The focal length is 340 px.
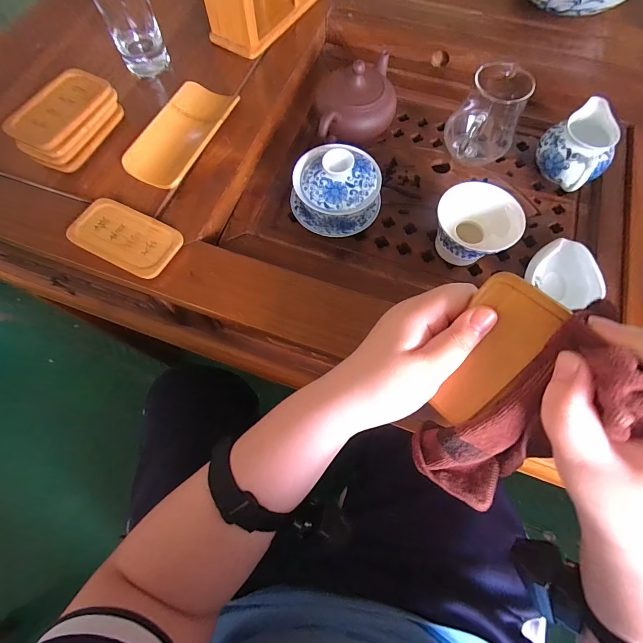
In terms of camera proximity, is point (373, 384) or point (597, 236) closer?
point (373, 384)

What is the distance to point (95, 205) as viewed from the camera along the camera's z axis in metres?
0.350

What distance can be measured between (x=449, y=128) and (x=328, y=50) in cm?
22.5

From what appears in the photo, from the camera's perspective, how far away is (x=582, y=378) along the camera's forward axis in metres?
0.175

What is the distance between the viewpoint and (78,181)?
0.382m

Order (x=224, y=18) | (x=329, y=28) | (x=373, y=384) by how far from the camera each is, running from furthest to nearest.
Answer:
1. (x=329, y=28)
2. (x=224, y=18)
3. (x=373, y=384)

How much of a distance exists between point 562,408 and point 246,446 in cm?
21.5

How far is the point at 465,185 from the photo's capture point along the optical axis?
0.349 metres

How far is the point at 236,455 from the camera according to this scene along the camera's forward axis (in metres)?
0.266

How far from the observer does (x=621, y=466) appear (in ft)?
0.565

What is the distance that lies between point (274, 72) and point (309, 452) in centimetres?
52.8

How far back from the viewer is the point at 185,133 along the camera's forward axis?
400 millimetres

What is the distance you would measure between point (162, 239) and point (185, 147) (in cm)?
13.9

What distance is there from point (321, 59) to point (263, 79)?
93 mm

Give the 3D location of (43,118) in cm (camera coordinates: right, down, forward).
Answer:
(-29.2, -21.4, 35.4)

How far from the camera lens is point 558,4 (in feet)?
1.472

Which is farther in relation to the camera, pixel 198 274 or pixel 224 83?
pixel 224 83

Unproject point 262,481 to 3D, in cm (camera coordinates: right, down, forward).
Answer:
(-4.4, 11.8, 24.9)

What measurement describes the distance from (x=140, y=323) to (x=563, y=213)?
59.6 centimetres

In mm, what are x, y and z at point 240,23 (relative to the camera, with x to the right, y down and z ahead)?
(-102, -373, 423)

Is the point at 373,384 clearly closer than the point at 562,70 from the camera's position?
Yes

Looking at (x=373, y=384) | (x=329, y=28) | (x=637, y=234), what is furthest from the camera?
(x=329, y=28)

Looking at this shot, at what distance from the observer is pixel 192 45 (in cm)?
46.0
